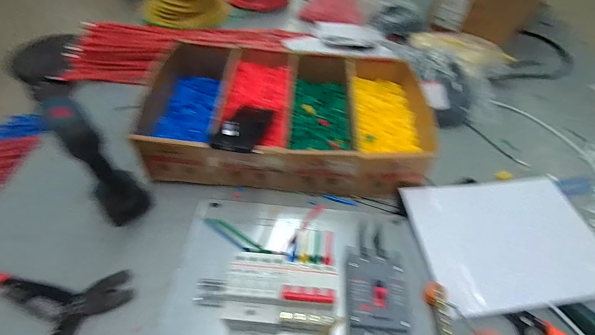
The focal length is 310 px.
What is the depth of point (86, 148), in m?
0.426
